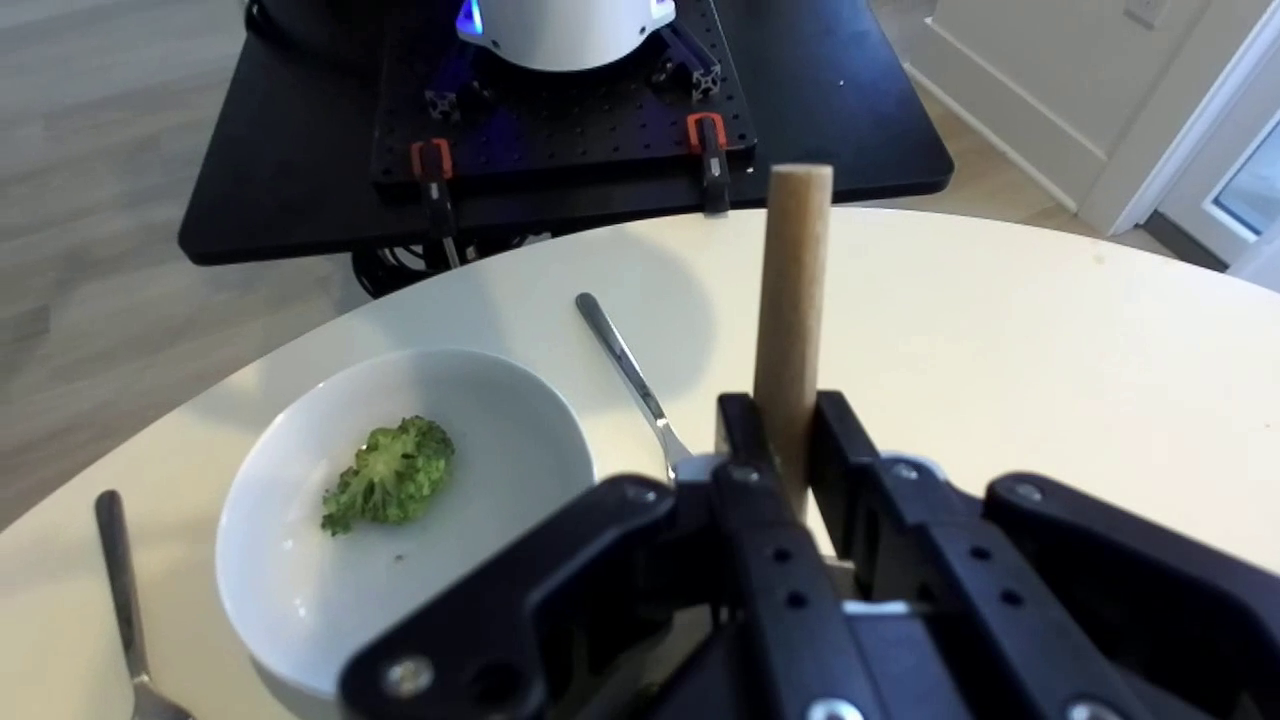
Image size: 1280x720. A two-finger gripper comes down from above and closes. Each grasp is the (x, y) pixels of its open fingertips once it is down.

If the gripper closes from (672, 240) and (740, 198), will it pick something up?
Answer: No

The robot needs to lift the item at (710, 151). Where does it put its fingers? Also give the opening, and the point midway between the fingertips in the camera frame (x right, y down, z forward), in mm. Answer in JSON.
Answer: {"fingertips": [[690, 161], [731, 159]], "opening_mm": 32, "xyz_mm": [50, -154, 562]}

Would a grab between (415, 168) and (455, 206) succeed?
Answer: No

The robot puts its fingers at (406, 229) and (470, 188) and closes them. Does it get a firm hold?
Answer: Yes

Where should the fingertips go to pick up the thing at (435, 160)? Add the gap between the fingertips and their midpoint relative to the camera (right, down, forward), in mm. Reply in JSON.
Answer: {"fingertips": [[410, 189], [459, 181]], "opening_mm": 36, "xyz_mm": [-158, -132, 550]}

